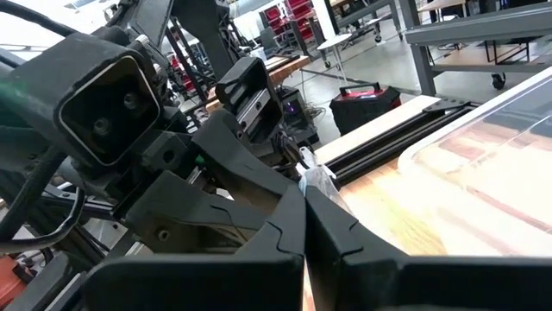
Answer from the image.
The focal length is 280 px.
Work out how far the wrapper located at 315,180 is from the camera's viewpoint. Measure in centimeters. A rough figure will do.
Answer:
That's 10 cm.
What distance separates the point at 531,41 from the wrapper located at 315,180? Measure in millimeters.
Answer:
Around 1831 mm.
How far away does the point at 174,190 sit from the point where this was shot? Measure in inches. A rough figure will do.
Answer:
Estimated at 5 in.
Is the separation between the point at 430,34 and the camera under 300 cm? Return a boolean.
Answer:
True
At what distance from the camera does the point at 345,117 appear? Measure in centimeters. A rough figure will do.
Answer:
Close to 213 cm.
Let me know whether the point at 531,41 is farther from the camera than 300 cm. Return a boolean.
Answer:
False
